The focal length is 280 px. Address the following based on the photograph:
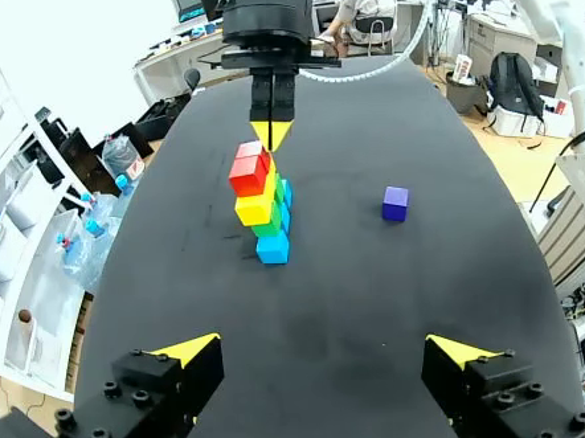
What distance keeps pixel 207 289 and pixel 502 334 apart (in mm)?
357

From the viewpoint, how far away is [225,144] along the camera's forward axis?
0.550 meters

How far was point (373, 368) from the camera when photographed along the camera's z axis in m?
0.237

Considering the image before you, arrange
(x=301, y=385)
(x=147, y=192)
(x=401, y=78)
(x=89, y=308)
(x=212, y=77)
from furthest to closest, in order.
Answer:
(x=212, y=77) → (x=89, y=308) → (x=401, y=78) → (x=147, y=192) → (x=301, y=385)

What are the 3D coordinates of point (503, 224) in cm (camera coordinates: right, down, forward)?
(28.2, 0.2, 29.7)

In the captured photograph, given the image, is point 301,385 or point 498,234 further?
point 498,234

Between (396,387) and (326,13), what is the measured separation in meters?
2.906

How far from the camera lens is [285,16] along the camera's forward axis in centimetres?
18.4

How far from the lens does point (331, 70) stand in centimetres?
69.9

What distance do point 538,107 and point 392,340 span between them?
1.985m

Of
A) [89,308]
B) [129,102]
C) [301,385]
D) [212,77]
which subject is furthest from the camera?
[212,77]

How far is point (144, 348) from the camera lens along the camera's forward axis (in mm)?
302

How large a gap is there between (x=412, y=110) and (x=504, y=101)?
1497mm

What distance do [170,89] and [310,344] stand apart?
3.488 meters

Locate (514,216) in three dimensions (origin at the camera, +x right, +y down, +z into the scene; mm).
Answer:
(306, -9, 299)

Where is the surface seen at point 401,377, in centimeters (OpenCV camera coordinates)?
(10.3, 15.4, 22.3)

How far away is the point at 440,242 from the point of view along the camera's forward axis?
306mm

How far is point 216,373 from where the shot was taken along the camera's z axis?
0.096m

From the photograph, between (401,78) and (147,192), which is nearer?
(147,192)

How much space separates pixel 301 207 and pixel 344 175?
0.086 m

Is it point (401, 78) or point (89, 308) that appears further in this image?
point (89, 308)

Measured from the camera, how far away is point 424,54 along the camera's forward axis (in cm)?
229.0

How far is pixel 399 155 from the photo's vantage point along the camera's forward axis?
16.53 inches
